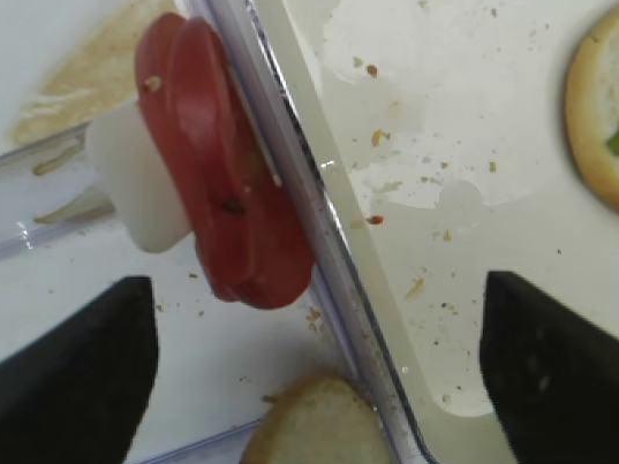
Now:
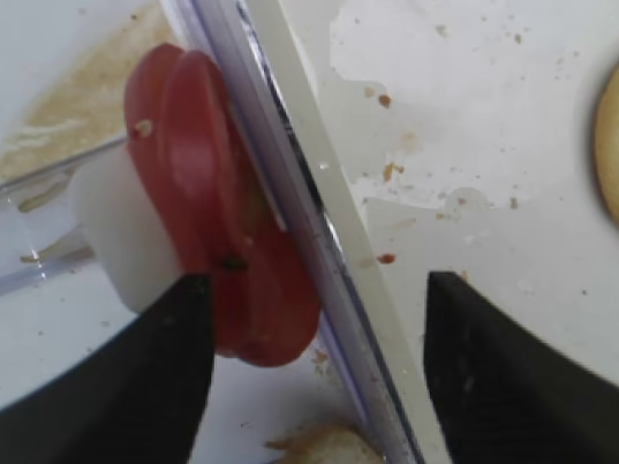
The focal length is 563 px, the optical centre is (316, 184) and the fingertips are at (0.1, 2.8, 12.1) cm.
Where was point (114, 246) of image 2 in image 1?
[127, 189]
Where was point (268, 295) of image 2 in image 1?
[265, 238]
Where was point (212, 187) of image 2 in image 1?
[214, 133]
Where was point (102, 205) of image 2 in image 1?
[116, 151]
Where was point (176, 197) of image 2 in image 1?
[182, 143]
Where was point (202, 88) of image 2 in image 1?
[204, 48]
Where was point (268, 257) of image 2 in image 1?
[264, 208]
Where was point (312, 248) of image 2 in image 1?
[306, 209]
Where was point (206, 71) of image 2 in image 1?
[209, 35]
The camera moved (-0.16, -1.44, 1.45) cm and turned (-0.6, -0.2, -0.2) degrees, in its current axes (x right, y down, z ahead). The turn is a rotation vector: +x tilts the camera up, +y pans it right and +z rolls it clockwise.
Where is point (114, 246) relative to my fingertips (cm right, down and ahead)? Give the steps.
Match in image 1: (127, 189)
Lens distortion: small
Corrected for the turn = (127, 189) rotated by (0.6, 0.2, 0.2) degrees = (129, 182)
Shift in y = 182 - 246 = -64 px
Pixels from centre = 182 - 184 = -2 px
Depth = (focal length × move down - pixels from centre × move ahead) / shift = (563 × (-1.44) - (-2) × 1.45) / (-64) = (-810.72 - (-2.9)) / (-64) = -807.82 / (-64) = 12.6 cm
Right of the camera = (x - centre x) × depth / focal length = (114 - 316) × 12.6 / 563 = -4.5 cm
Down from the camera = (y - centre y) × depth / focal length = (246 - 184) × 12.6 / 563 = 1.4 cm
Offset = (right, down, depth) - fingertips = (-4.5, 1.4, 12.6) - (0.1, 2.8, 12.1) = (-4.6, -1.4, 0.5) cm
If I closed now, would that point be between the fingertips? maybe
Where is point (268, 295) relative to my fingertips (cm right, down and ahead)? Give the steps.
Match in image 1: (265, 238)
Lens distortion: small
Corrected for the turn = (265, 238) rotated by (0.6, 0.2, 0.2) degrees = (267, 232)
Shift in y = 232 - 295 = -63 px
Pixels from centre = 232 - 184 = 48 px
Depth = (focal length × move down - pixels from centre × move ahead) / shift = (563 × (-1.44) - 48 × 1.45) / (-63) = (-810.72 - 69.6) / (-63) = -880.32 / (-63) = 14.0 cm
Right of the camera = (x - centre x) × depth / focal length = (268 - 316) × 14.0 / 563 = -1.2 cm
Down from the camera = (y - centre y) × depth / focal length = (295 - 184) × 14.0 / 563 = 2.8 cm
Offset = (right, down, depth) - fingertips = (-1.2, 2.8, 14.0) - (0.1, 2.8, 12.1) = (-1.3, 0.0, 1.9) cm
If I closed now, would that point be between the fingertips? no
